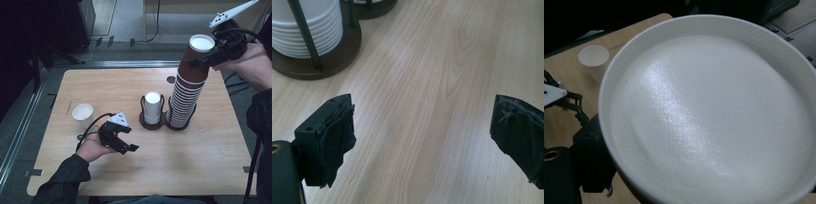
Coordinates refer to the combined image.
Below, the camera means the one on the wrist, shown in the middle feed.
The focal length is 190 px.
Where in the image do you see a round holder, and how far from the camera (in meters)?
(347, 47), 0.199 meters

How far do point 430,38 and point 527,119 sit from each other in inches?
7.50

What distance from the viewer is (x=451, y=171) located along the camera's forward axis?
0.591 feet

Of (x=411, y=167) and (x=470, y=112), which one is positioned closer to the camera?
(x=411, y=167)

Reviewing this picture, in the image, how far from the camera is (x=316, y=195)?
150 millimetres

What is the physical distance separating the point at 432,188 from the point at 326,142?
0.428 feet

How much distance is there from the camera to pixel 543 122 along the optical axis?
0.230 feet

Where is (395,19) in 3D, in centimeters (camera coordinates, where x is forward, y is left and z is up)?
(24.4, 1.6, 10.9)

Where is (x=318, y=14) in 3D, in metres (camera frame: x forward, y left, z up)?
(0.149, 0.074, 0.072)

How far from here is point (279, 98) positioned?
17.4cm

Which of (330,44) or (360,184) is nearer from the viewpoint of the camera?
(360,184)

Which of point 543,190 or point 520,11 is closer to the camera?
point 543,190

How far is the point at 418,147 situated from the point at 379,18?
0.17m

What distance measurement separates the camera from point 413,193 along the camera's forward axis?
16.5cm

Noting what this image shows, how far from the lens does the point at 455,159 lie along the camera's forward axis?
18.6 centimetres

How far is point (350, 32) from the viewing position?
0.21 meters

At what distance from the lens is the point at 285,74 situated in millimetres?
180

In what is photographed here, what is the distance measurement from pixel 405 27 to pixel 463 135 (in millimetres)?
154
